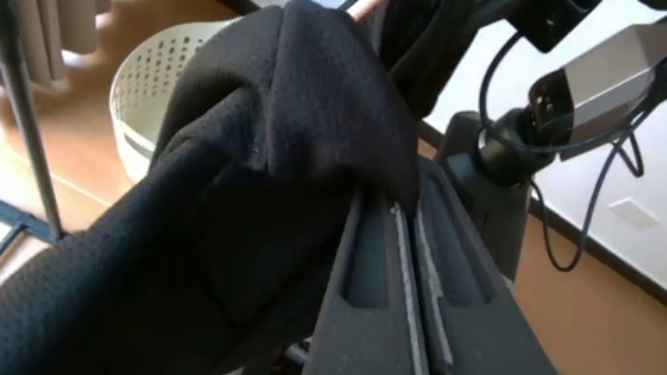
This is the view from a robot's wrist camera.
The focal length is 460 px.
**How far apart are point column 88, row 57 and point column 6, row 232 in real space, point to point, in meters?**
roughly 0.56 meters

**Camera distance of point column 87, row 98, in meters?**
Roughly 1.34 meters from the viewpoint.

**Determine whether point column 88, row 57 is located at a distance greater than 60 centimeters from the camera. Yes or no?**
yes

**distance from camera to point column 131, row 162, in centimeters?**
Somewhere near 112 centimeters.

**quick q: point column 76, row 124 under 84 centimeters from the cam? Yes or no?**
no

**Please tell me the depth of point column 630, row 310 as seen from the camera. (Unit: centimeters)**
193 centimeters or so.

